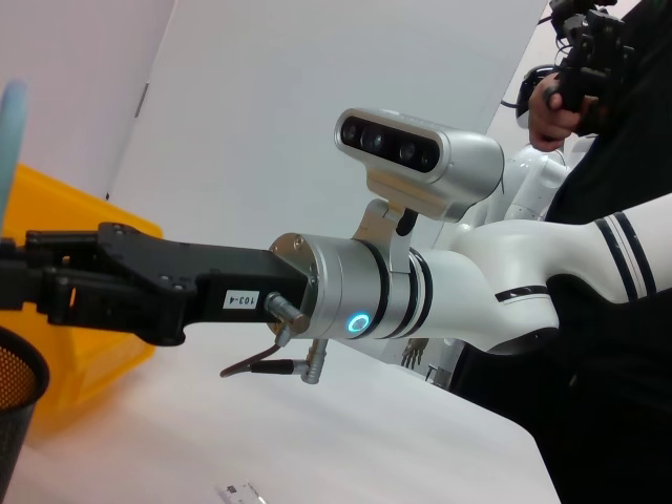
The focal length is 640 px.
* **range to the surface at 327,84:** 767 mm
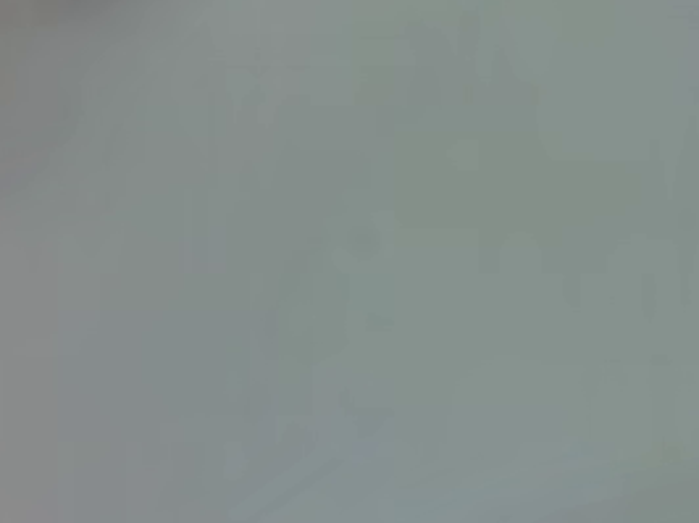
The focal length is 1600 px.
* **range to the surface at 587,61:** 252 mm
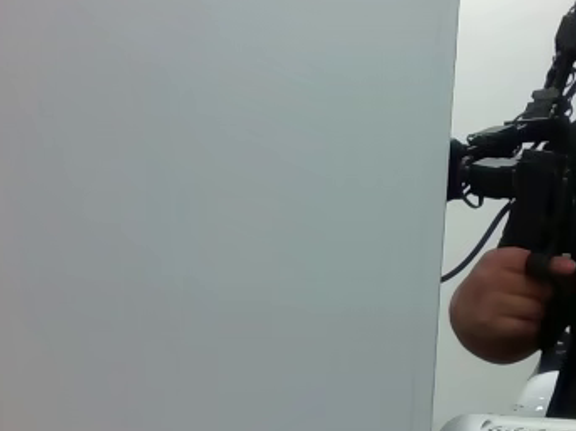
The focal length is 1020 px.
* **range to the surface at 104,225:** 828 mm
